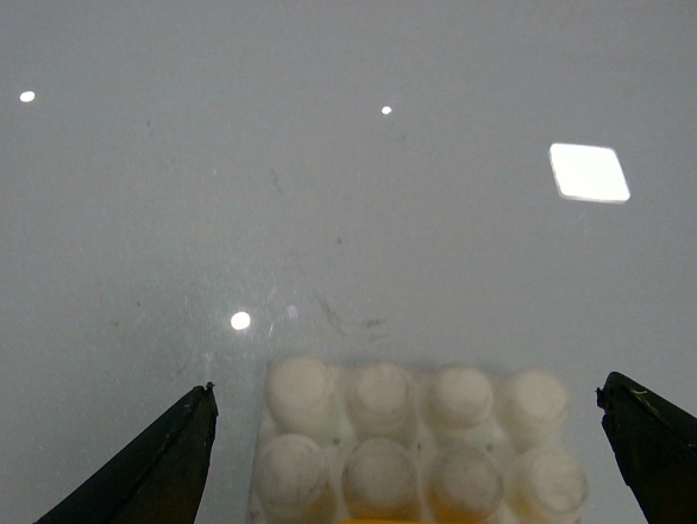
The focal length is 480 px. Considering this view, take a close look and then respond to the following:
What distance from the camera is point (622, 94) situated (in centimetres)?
35.3

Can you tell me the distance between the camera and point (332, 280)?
0.235 meters

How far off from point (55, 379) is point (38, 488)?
0.044 metres

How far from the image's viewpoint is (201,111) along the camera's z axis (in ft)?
1.020

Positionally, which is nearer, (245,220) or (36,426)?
(36,426)

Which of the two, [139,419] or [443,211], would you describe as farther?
[443,211]

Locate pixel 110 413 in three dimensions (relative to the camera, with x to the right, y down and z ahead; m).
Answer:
(-0.097, 0.062, 0.191)

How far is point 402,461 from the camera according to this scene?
6.11 inches

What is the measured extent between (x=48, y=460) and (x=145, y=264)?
94 millimetres

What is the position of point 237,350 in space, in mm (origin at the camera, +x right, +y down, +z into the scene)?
(-49, 39, 210)

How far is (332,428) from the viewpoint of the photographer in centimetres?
17.3

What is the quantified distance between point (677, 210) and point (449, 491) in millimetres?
234

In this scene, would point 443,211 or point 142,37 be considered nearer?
point 443,211

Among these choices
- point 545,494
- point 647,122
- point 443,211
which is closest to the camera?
point 545,494

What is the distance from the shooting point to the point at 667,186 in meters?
0.293

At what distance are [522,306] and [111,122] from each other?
26.7cm

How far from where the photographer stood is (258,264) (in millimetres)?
239

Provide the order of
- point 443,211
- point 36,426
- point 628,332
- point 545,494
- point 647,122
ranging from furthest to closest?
point 647,122
point 443,211
point 628,332
point 36,426
point 545,494

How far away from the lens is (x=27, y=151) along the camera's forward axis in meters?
0.280

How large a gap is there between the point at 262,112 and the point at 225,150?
0.043 metres

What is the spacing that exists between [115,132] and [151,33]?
11.8 centimetres

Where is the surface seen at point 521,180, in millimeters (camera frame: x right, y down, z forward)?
(105, -49, 288)

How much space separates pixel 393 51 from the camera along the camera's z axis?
0.370 metres
